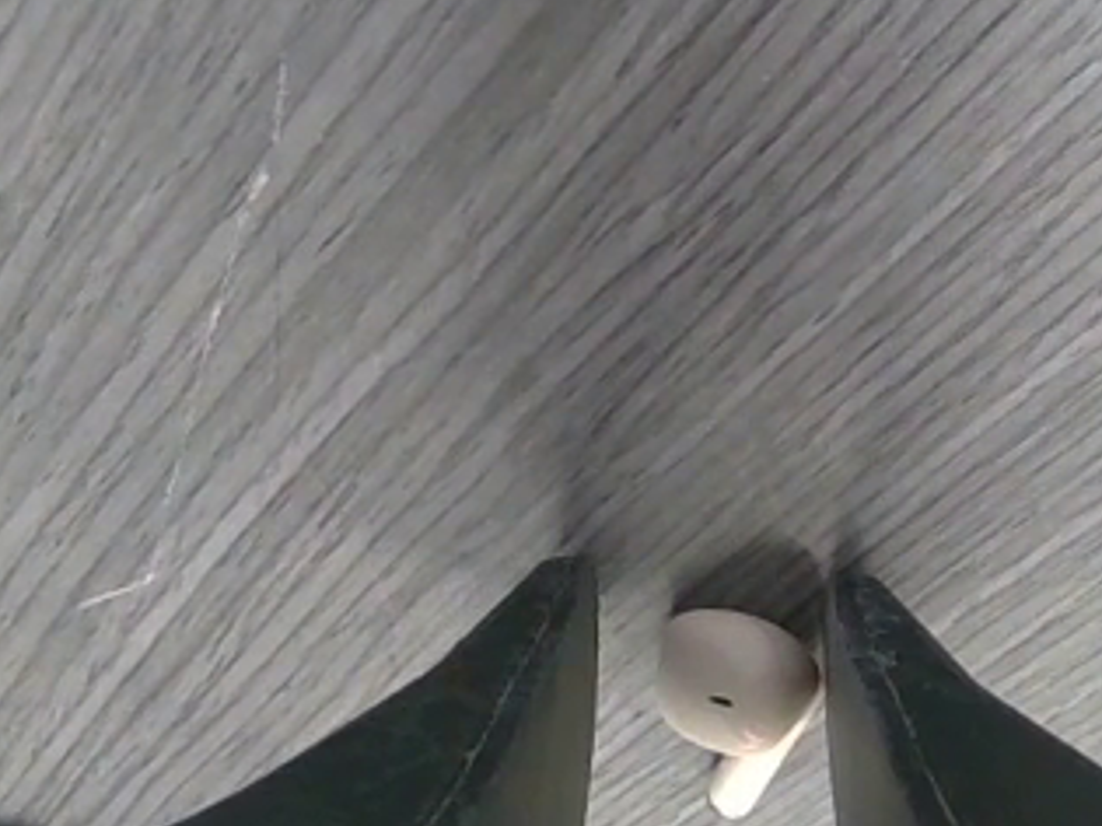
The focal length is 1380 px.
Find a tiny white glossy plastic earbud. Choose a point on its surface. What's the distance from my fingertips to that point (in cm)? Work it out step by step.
Where the fingertips would meet: pixel (703, 605), depth ≈ 14.9 cm
Tiny white glossy plastic earbud: pixel (743, 687), depth ≈ 15.1 cm
Forward = object depth - fingertip depth = 15.1 - 14.9 = 0.2 cm
Right of the fingertips ≈ 0.4 cm
Down from the fingertips ≈ 0.9 cm
Straight-line distance = sqrt(forward^2 + right^2 + down^2) = sqrt(0.2^2 + 0.4^2 + 0.9^2) = 1.0 cm
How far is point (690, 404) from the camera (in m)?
0.139
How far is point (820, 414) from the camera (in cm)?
13.7
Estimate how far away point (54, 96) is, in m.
0.127
